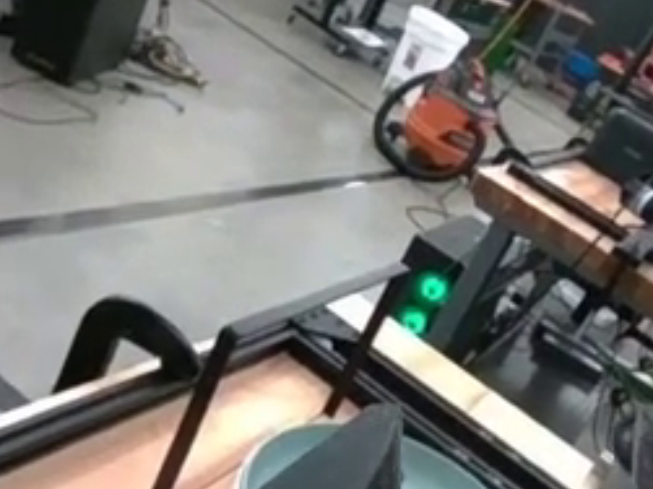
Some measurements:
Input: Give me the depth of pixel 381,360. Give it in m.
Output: 0.81 m
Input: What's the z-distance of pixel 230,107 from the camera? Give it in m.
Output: 4.13 m
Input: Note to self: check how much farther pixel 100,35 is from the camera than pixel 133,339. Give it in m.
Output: 2.87 m
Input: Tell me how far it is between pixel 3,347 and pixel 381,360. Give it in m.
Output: 1.48 m
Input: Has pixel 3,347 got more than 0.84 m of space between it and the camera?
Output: Yep
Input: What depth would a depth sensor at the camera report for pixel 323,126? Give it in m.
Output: 4.50 m
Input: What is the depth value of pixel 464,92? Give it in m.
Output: 4.41 m
